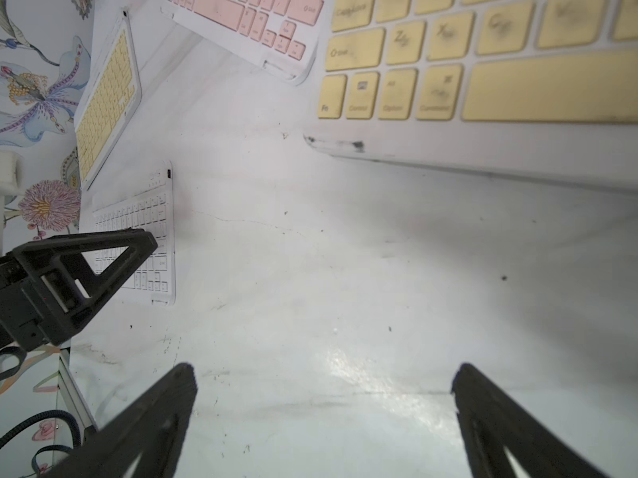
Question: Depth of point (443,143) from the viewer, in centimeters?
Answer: about 10.0 centimeters

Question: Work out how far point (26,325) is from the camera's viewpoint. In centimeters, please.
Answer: about 17.8 centimeters

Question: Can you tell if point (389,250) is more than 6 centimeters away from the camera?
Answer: yes

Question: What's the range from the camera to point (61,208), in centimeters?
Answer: about 51.9 centimeters

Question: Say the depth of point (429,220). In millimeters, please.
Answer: about 136 millimeters

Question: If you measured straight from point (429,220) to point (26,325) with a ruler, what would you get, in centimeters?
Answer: about 25.8 centimeters

